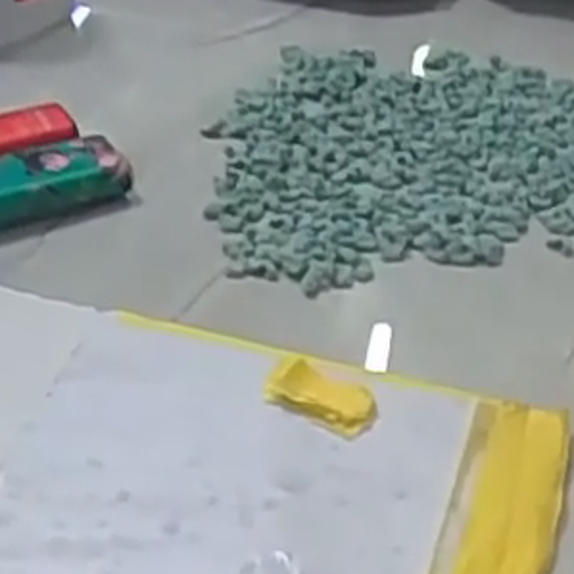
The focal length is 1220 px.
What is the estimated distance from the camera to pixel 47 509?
241 millimetres

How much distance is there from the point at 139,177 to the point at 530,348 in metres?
0.118

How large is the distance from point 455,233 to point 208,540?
0.393ft

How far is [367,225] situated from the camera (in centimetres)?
32.3

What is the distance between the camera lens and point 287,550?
23.5cm

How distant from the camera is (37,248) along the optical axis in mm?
314

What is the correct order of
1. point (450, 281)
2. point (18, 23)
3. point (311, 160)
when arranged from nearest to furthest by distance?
point (450, 281) < point (311, 160) < point (18, 23)

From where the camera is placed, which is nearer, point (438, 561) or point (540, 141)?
point (438, 561)

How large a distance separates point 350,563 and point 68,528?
0.054 m

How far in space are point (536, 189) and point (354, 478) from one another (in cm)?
12.6

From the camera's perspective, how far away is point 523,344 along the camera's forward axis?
0.294 meters

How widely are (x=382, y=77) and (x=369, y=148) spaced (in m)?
0.038

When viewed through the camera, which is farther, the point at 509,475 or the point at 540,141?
the point at 540,141

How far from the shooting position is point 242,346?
0.283m

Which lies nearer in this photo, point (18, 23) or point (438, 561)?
point (438, 561)

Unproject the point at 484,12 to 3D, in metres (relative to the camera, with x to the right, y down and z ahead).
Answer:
(0.072, -0.100, 0.441)

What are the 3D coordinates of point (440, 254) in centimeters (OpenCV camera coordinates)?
(4.0, -0.8, 31.6)

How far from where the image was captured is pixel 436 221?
0.324 meters

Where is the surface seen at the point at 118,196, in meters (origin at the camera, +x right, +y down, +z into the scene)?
(-0.045, -0.024, 0.329)

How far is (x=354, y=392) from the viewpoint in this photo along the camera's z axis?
267mm

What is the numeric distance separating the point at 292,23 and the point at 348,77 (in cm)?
5.5

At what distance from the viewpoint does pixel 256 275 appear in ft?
1.010

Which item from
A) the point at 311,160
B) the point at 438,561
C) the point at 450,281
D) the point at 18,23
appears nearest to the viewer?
the point at 438,561
